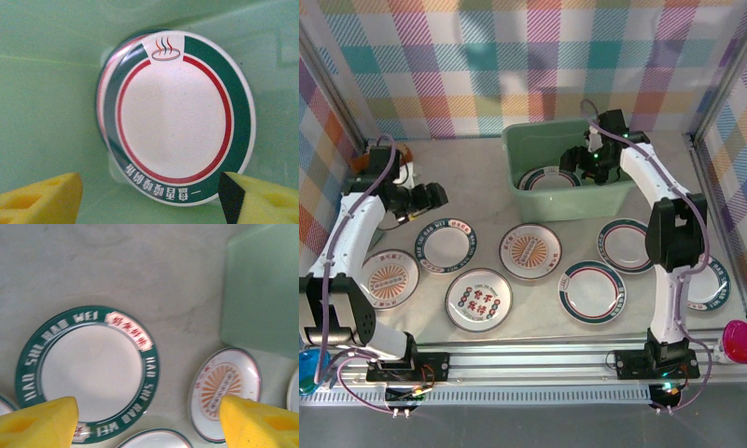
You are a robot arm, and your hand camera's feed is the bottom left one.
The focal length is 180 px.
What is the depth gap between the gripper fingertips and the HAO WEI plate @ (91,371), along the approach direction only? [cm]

about 13.6 cm

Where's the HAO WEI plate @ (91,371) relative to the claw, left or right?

left

